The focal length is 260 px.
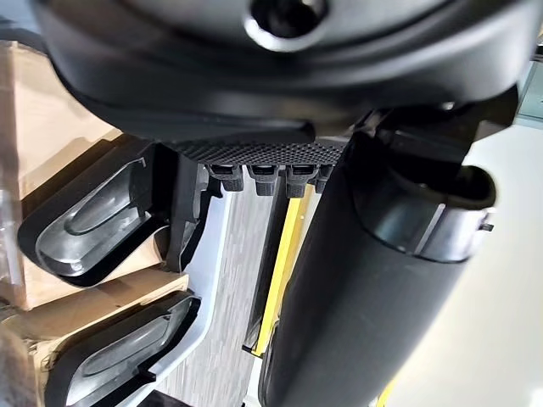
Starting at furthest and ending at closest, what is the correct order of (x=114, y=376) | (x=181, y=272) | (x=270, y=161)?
(x=181, y=272), (x=114, y=376), (x=270, y=161)

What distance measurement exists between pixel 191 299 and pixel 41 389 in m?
0.250

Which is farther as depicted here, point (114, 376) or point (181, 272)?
point (181, 272)

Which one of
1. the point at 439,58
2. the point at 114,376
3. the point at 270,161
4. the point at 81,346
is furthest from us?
the point at 114,376

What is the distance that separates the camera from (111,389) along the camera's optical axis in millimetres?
396

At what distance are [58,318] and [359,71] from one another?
0.446 metres

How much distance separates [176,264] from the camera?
47.8 centimetres

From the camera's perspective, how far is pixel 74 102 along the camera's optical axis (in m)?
0.278

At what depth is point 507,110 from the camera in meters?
0.046

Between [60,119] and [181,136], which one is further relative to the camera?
[60,119]

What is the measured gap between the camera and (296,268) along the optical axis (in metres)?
0.077

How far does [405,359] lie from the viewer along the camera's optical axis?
7.2 cm

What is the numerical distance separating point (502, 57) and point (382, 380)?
81 millimetres

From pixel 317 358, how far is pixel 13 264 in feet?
1.344

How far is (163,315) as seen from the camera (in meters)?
0.420

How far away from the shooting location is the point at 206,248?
54.1 cm

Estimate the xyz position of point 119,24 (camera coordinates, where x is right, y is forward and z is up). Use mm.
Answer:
(-27, 41, 31)

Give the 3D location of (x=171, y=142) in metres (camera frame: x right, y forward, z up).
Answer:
(-0.032, 0.071, 0.020)

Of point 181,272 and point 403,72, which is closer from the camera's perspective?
point 403,72

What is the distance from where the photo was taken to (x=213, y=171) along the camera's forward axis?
0.150 meters

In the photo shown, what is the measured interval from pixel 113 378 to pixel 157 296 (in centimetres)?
12.7

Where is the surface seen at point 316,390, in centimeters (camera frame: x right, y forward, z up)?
(1.0, 8.0, -5.4)

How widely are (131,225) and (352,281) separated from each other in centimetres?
40.1
